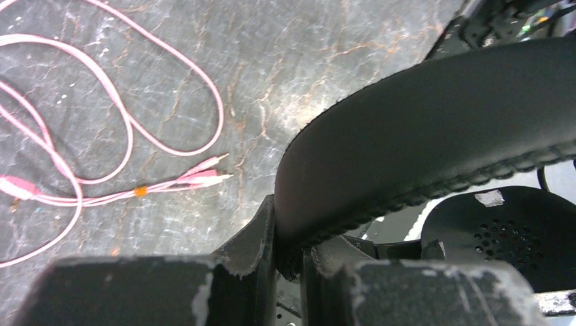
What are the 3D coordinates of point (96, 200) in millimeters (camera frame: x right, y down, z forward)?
(-199, 37, 296)

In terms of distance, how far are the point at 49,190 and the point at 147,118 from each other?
0.119 m

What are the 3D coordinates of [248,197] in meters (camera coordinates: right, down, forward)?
(-0.050, 0.038, 0.338)

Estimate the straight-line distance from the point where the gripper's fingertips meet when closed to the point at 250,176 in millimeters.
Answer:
192

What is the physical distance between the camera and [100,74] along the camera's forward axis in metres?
0.288

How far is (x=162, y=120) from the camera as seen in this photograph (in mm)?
309

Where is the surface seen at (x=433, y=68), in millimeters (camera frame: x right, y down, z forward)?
(33, -22, 68)

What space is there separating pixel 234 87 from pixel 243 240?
263 millimetres

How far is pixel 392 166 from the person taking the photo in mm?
64

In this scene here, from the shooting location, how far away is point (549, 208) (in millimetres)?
161

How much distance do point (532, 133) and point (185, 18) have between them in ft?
1.083

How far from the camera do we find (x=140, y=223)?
31.4cm

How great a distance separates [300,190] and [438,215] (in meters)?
0.139

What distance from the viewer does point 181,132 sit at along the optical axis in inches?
12.40

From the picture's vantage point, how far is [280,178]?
9.3cm

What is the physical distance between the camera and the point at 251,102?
1.079 feet

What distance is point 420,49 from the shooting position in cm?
37.0

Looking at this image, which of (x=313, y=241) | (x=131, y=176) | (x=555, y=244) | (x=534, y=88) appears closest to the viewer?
(x=534, y=88)

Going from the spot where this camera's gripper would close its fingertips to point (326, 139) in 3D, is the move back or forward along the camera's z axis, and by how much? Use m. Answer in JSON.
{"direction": "back", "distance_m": 0.070}

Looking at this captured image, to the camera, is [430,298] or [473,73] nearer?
[430,298]

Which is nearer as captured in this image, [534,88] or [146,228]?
[534,88]

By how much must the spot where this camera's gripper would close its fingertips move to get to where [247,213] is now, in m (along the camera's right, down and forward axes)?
(-0.050, 0.039, 0.190)

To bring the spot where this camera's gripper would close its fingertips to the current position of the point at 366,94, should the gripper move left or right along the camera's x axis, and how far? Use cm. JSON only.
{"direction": "right", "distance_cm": 2.1}

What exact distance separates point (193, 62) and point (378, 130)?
0.290 m

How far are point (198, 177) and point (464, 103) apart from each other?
28.2 centimetres

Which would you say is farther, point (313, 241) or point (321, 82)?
point (321, 82)

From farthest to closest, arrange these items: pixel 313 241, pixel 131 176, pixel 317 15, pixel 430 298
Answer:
pixel 317 15 → pixel 131 176 → pixel 313 241 → pixel 430 298
